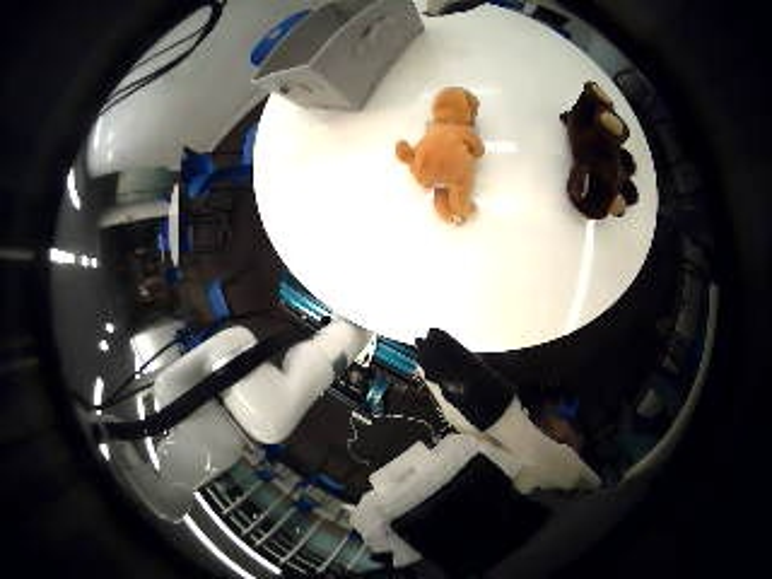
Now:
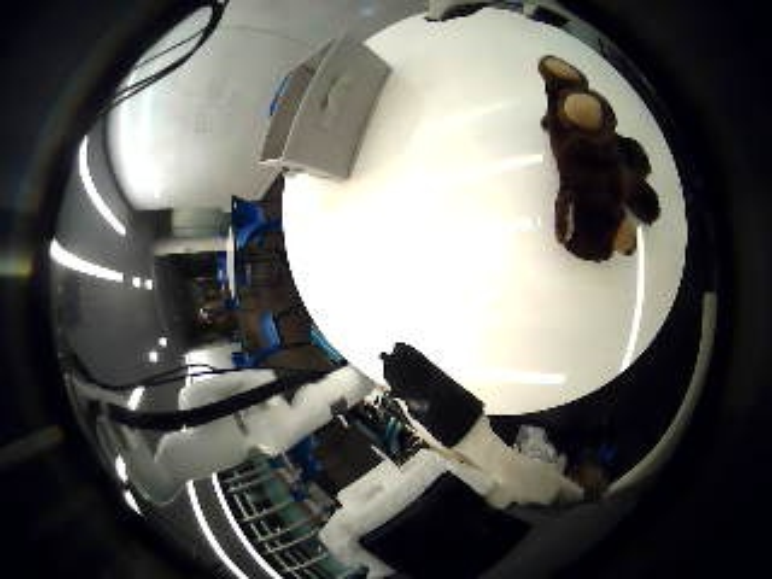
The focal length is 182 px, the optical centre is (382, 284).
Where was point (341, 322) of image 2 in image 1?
[333, 269]
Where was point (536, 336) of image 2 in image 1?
[546, 275]
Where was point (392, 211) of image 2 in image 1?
hidden
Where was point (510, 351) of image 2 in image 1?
[524, 287]
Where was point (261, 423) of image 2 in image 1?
[255, 403]
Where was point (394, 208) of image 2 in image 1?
hidden
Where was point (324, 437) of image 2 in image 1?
hidden
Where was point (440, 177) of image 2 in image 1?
hidden
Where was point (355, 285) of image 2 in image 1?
[358, 225]
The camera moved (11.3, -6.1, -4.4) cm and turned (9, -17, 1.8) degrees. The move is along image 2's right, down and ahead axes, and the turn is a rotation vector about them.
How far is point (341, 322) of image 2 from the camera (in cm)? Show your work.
In image 1: (333, 269)
Lens distortion: small
With the camera's turn undone = (333, 269) rotated by (-9, 17, -1.8) degrees = (388, 299)
Shift in x = 388 - 341 = 47 px
Pixels from centre = 388 - 382 = 6 px
Depth = (focal length * move right - pixels from centre * move ahead) / shift = (182 * 11.3 - 6 * (-4.4)) / 47 = (2056.6 - (-26.4)) / 47 = 2083 / 47 = 44.3 cm
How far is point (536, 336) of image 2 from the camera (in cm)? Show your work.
In image 1: (546, 275)
Lens distortion: too large to triangulate
Depth ~ 18.4 cm
